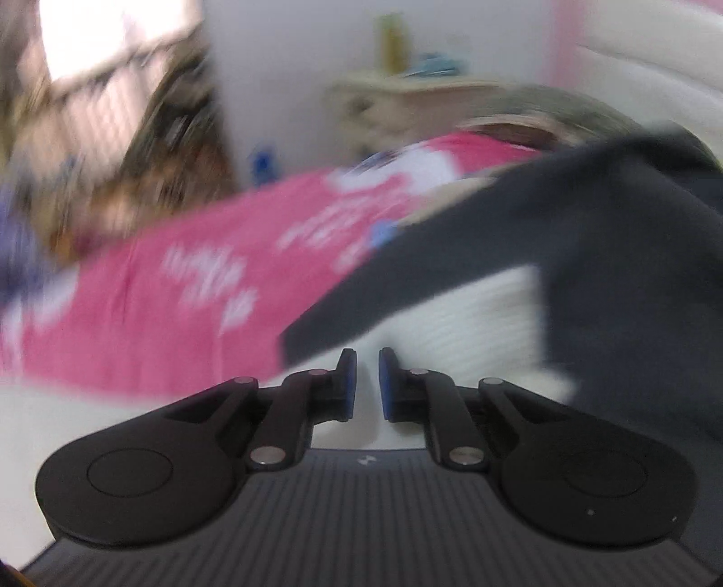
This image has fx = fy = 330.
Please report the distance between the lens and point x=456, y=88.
90 centimetres or so.
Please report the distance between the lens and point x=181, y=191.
173 centimetres or so.
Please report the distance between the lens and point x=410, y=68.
110 centimetres or so.
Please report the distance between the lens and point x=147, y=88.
160 centimetres or so.
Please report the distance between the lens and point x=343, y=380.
10 centimetres or so.
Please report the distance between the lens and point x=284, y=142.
132 centimetres or so.
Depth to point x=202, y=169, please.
Close to 166 centimetres.
